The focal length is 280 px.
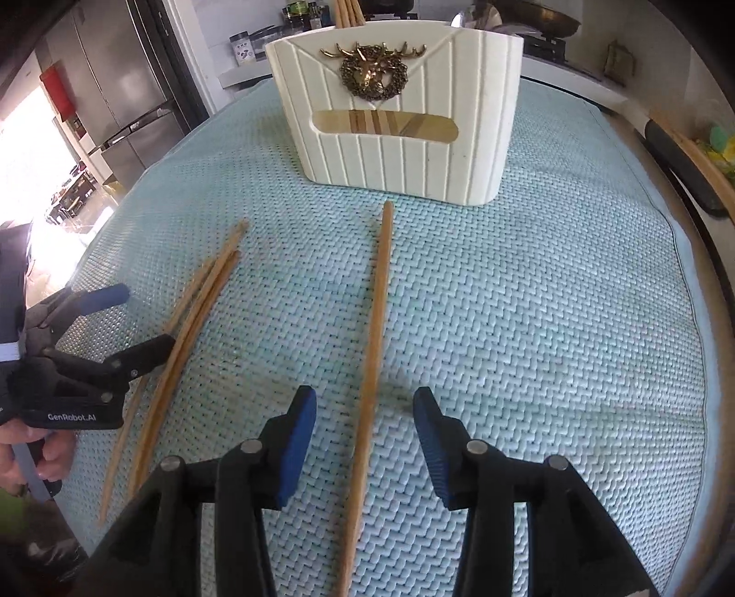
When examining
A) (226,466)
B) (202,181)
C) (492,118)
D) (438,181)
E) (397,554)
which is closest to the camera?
(226,466)

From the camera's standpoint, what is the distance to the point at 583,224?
16.2cm

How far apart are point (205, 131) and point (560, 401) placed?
22.95 inches

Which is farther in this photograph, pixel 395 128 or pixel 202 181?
pixel 202 181

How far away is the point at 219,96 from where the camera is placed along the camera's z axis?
53.9 cm

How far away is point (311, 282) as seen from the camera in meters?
0.163

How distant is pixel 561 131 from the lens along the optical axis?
236 mm

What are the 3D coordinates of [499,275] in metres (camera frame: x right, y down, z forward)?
(0.080, -0.025, 0.150)

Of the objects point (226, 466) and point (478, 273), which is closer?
point (226, 466)

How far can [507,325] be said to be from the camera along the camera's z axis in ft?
0.446

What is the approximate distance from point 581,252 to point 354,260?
0.159m

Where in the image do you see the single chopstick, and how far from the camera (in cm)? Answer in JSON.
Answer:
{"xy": [375, 348], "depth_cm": 13.9}

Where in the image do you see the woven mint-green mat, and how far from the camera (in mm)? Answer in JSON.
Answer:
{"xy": [528, 321], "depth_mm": 135}

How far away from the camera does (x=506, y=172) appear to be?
0.195m

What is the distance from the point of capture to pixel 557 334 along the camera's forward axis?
129mm

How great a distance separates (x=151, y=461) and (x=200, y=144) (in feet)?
1.412

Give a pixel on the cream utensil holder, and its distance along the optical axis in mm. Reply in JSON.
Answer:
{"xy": [394, 115], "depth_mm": 134}

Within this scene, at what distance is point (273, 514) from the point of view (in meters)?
0.106

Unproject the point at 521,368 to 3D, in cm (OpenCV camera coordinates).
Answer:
(8.0, 2.6, 12.5)

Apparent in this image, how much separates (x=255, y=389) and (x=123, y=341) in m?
0.145
